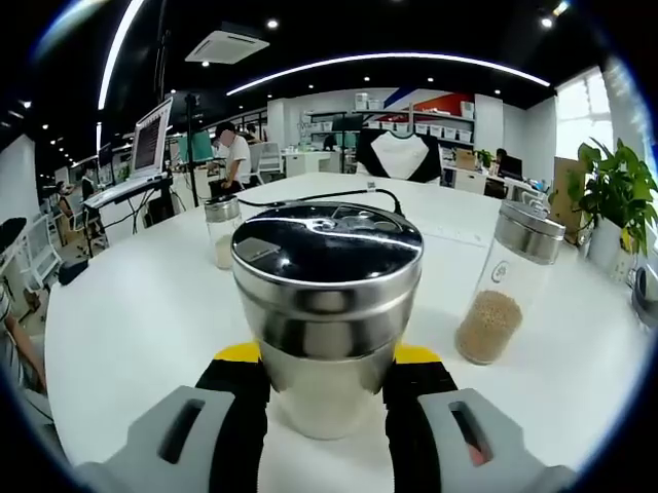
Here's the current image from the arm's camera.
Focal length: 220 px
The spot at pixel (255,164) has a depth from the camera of 2.283 m.
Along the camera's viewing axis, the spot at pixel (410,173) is 1.032 m out.
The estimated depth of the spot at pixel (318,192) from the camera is 0.650 m.
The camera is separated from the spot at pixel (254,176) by 2.294 m.
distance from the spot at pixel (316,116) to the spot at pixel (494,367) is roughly 6.228 m
